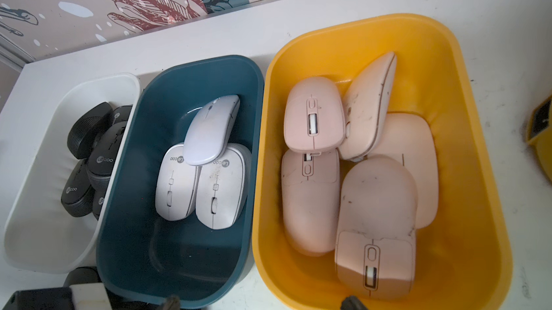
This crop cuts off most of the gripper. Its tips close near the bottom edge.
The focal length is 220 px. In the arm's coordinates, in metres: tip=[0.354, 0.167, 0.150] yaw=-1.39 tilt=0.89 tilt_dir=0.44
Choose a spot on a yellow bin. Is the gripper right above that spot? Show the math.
Yellow bin: pixel (457, 295)
Where the gripper would land: (294, 296)
Gap right in the picture ≈ 0.108 m
Gap up in the picture ≈ 0.001 m
Picture right, in the arm's axes = (cos(yaw), sin(yaw)) = (cos(-1.39), sin(-1.39)) = (0.180, -0.984)
Picture up, in the arm's axes = (-sin(yaw), cos(yaw)) = (0.984, 0.180)
Move = gap right × picture right + gap up × picture up = 0.108 × (0.180, -0.984) + 0.001 × (0.984, 0.180) = (0.020, -0.106) m
New position = tip + move = (0.354, 0.167) + (0.020, -0.106) = (0.374, 0.061) m
Length of the move = √(0.020² + (-0.106)²) = 0.108 m
Lined up (within 0.02 m)? 0.108 ≥ 0.02, so no
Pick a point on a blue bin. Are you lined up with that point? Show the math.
Blue bin: pixel (158, 258)
Where the gripper would land: (294, 296)
Gap right in the picture ≈ -0.175 m
Gap up in the picture ≈ 0.031 m
Picture right, in the arm's axes = (cos(yaw), sin(yaw)) = (cos(-1.39), sin(-1.39)) = (0.180, -0.984)
Picture up, in the arm's axes = (-sin(yaw), cos(yaw)) = (0.984, 0.180)
Move = gap right × picture right + gap up × picture up = -0.175 × (0.180, -0.984) + 0.031 × (0.984, 0.180) = (-0.001, 0.178) m
New position = tip + move = (0.354, 0.167) + (-0.001, 0.178) = (0.353, 0.345) m
Length of the move = √((-0.001)² + 0.178²) = 0.178 m
Lined up (within 0.02 m)? 0.178 ≥ 0.02, so no
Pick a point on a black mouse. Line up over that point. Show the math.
Black mouse: pixel (103, 155)
Where the gripper would land: (294, 296)
Gap right in the picture ≈ -0.227 m
Gap up in the picture ≈ 0.140 m
Picture right, in the arm's axes = (cos(yaw), sin(yaw)) = (cos(-1.39), sin(-1.39)) = (0.180, -0.984)
Picture up, in the arm's axes = (-sin(yaw), cos(yaw)) = (0.984, 0.180)
Move = gap right × picture right + gap up × picture up = -0.227 × (0.180, -0.984) + 0.140 × (0.984, 0.180) = (0.097, 0.249) m
New position = tip + move = (0.354, 0.167) + (0.097, 0.249) = (0.451, 0.416) m
Length of the move = √(0.097² + 0.249²) = 0.267 m
Lined up already (within 0.02 m)? 0.267 ≥ 0.02, so no
